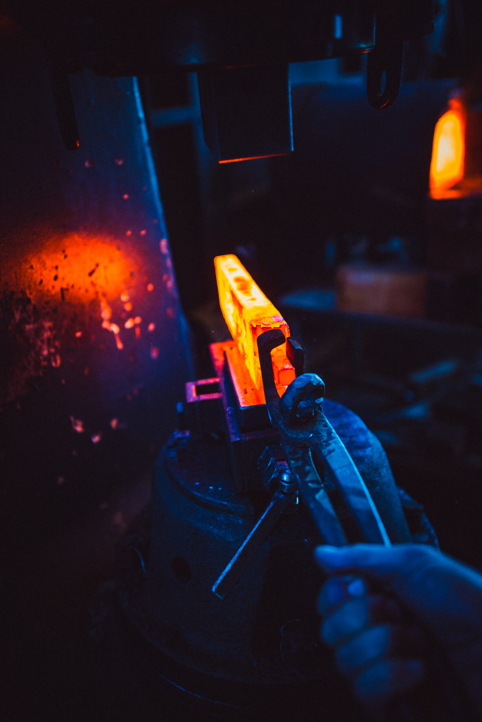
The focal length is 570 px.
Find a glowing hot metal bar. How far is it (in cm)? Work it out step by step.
Pixel: (251, 319)
Endpoints: (222, 255), (283, 391)
Size in pixels = √((283 − 222)² + (391 − 255)²) = 149 px
Actual size ≈ 15.0 cm
Depth = focal length × actual size ÷ size in pixels = 570 × 15.0 ÷ 149 = 57.4 cm
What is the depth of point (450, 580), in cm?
35.8
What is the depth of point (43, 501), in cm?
71.3
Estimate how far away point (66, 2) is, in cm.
38.1
